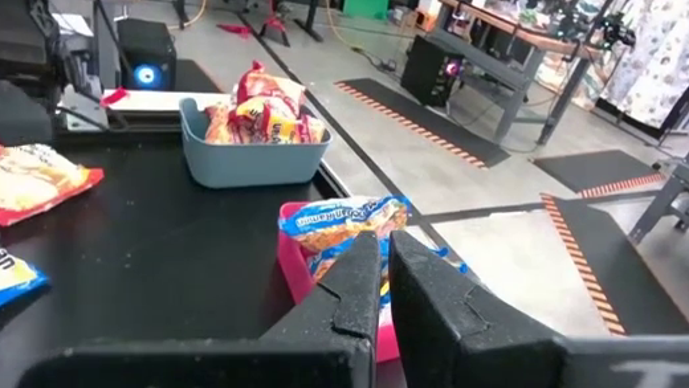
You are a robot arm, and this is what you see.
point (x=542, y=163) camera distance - 10.7 ft
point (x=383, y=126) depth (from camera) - 10.2 ft
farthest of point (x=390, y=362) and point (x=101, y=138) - point (x=101, y=138)
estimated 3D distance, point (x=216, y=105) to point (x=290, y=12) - 16.0 ft
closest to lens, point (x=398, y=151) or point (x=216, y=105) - point (x=216, y=105)
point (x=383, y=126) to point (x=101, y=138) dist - 8.6 ft
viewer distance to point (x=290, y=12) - 16.6 ft
